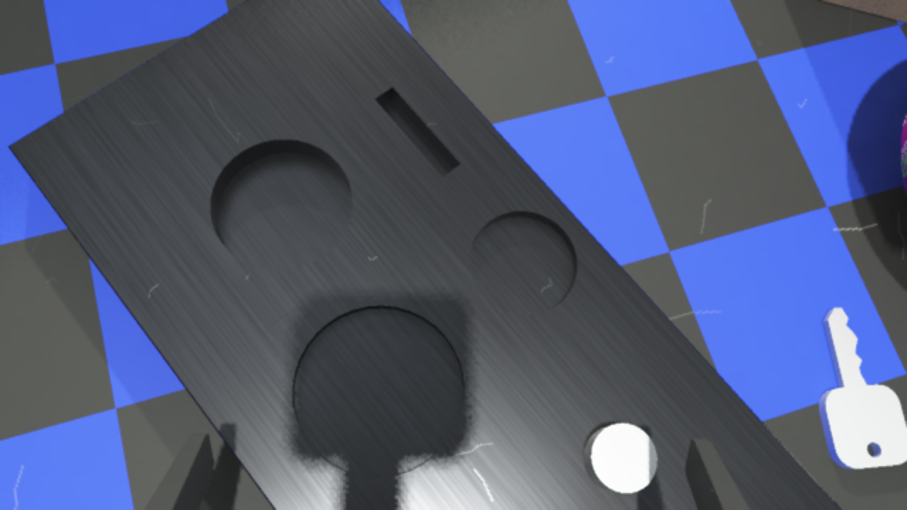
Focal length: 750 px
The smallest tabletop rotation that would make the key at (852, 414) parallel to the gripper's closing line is 84°.
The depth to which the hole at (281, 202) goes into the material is 0.8 centimeters.
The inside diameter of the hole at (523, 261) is 2.8 centimeters.
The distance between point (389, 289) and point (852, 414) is 12.6 centimeters.
